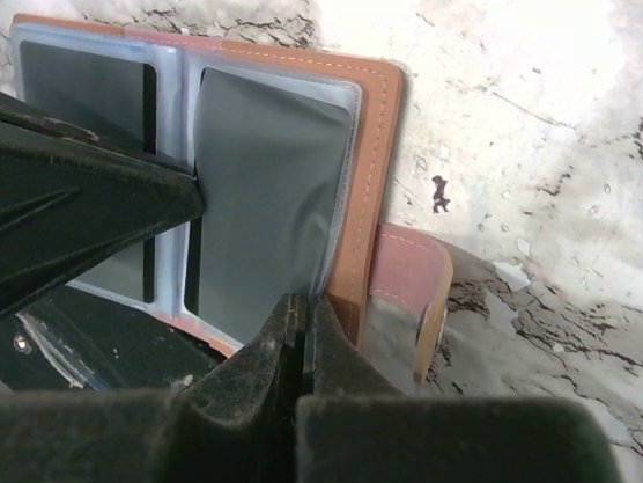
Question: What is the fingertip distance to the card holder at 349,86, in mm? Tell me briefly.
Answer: The card holder at 349,86 is located 63 millimetres from the end effector's fingertips.

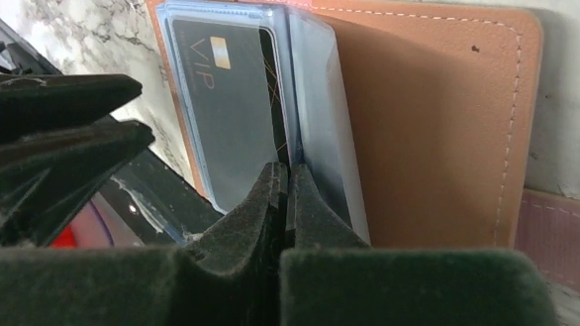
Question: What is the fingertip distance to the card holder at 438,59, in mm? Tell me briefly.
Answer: The card holder at 438,59 is located 70 millimetres from the end effector's fingertips.

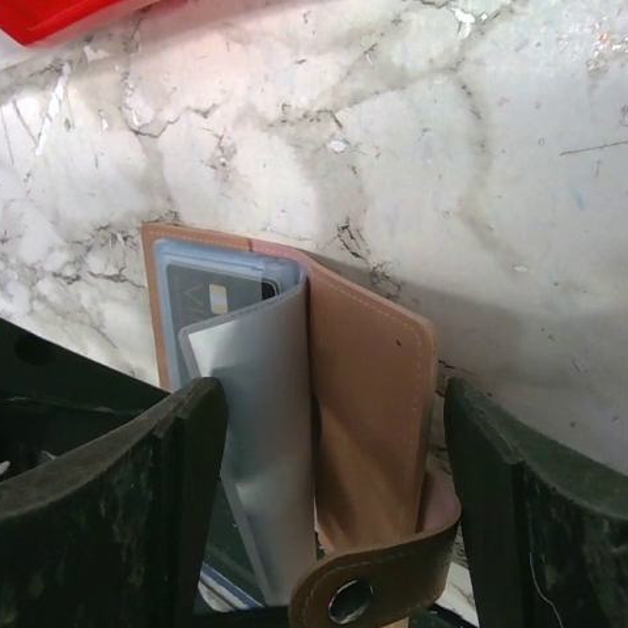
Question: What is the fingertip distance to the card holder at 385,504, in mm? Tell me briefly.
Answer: The card holder at 385,504 is located 39 millimetres from the end effector's fingertips.

